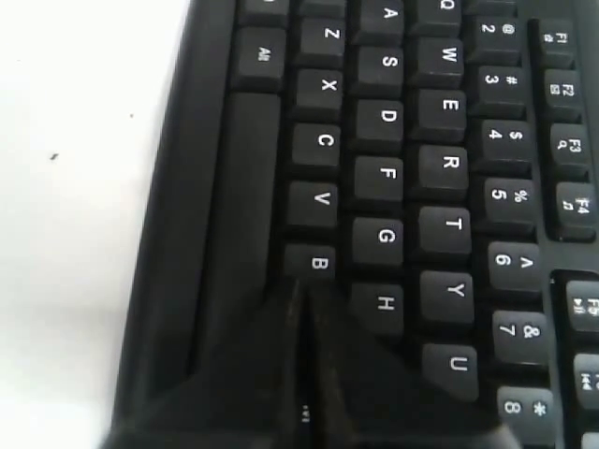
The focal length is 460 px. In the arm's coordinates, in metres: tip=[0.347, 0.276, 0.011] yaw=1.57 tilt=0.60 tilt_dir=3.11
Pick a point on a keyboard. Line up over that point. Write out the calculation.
Keyboard: at (394, 150)
Where the gripper would land: (304, 334)
Gap right in the picture ≈ 0.027 m
Gap up in the picture ≈ 0.054 m
Picture right, in the arm's axes = (cos(yaw), sin(yaw)) = (cos(1.57), sin(1.57)) = (0.001, 1.000)
Picture up, in the arm's axes = (-sin(yaw), cos(yaw)) = (-1.000, 0.001)
Move = gap right × picture right + gap up × picture up = 0.027 × (0.001, 1.000) + 0.054 × (-1.000, 0.001) = (-0.054, 0.027) m
Goal = tip + move = (0.347, 0.276) + (-0.054, 0.027) = (0.293, 0.303) m
Length of the move = √((-0.054)² + 0.027²) = 0.060 m
Lined up before the move (within 0.02 m)? 0.060 ≥ 0.02, so no
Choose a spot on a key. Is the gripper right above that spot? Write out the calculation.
Key: at (258, 55)
Where the gripper would land: (304, 334)
Gap right in the picture ≈ -0.015 m
Gap up in the picture ≈ 0.086 m
Picture right, in the arm's axes = (cos(yaw), sin(yaw)) = (cos(1.57), sin(1.57)) = (0.001, 1.000)
Picture up, in the arm's axes = (-sin(yaw), cos(yaw)) = (-1.000, 0.001)
Move = gap right × picture right + gap up × picture up = -0.015 × (0.001, 1.000) + 0.086 × (-1.000, 0.001) = (-0.086, -0.015) m
Goal = tip + move = (0.347, 0.276) + (-0.086, -0.015) = (0.261, 0.261) m
Length of the move = √((-0.086)² + (-0.015)²) = 0.087 m
Lined up (within 0.02 m)? 0.087 ≥ 0.02, so no
